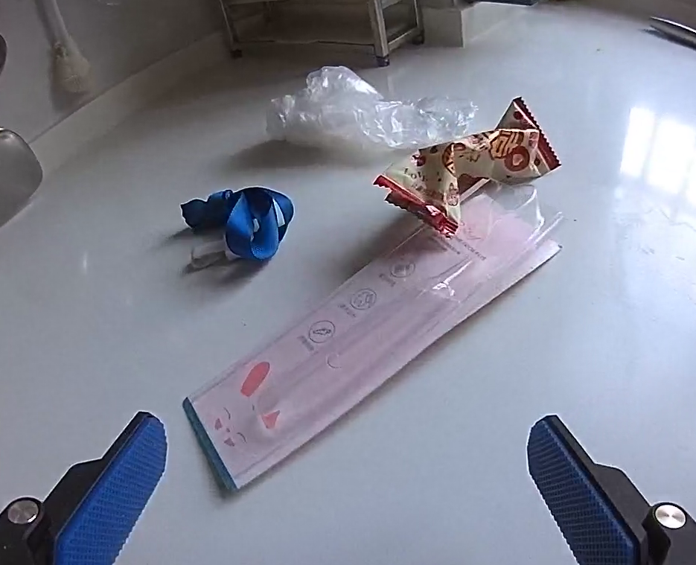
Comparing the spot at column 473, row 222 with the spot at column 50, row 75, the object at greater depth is the spot at column 50, row 75.
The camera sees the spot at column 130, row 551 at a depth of 0.140 m.
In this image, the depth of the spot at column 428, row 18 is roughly 0.415 m.
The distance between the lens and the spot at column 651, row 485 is 0.126 m.
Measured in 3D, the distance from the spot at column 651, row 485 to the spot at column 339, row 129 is 0.259 m.
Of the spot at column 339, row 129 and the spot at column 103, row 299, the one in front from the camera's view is the spot at column 103, row 299.
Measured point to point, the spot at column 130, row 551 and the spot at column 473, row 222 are 0.219 m apart.
